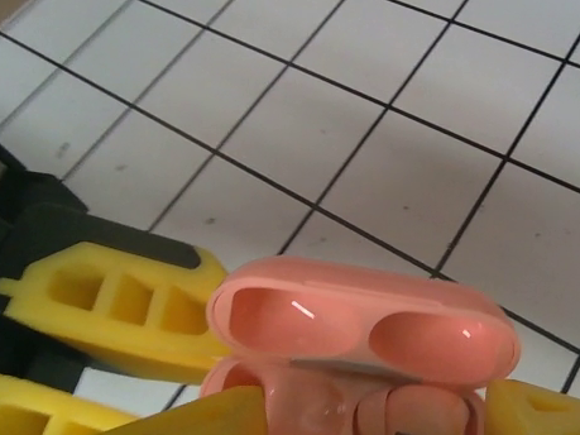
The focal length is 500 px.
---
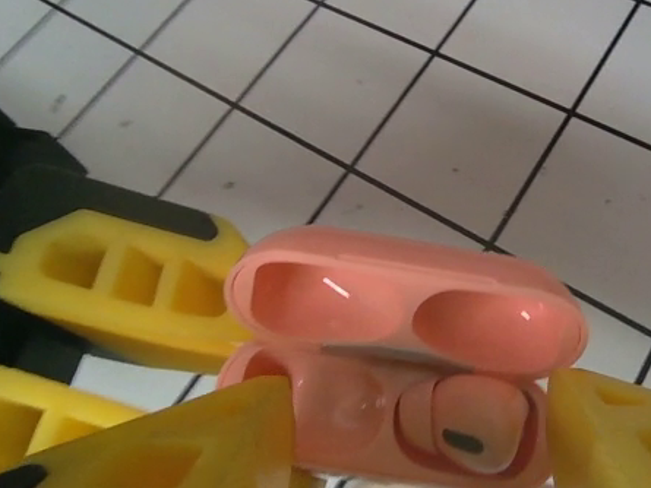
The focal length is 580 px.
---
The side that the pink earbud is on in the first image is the right.
